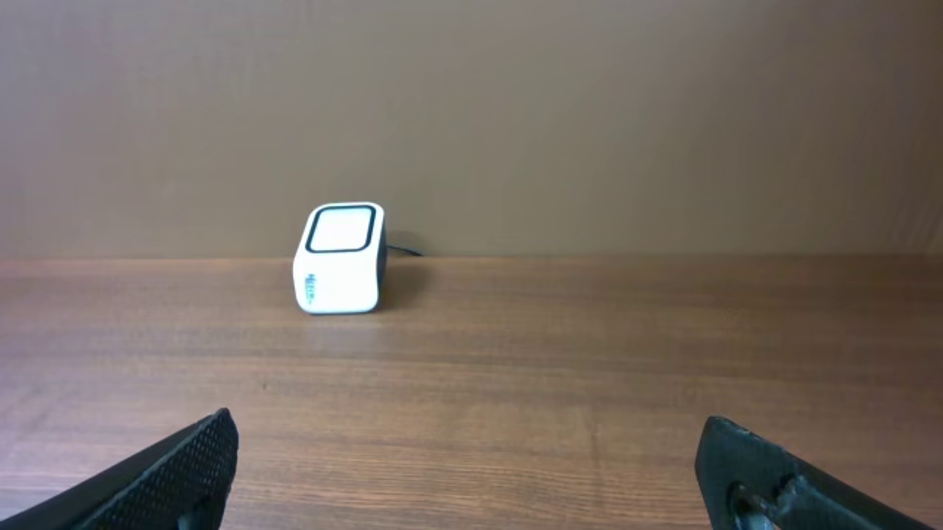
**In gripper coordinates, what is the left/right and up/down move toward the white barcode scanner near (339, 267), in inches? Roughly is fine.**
5 in to the left and 6 in down

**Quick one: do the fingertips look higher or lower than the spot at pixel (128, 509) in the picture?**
higher

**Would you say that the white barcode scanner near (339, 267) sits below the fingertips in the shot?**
no

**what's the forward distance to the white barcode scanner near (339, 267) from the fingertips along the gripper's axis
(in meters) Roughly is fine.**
~0.38 m

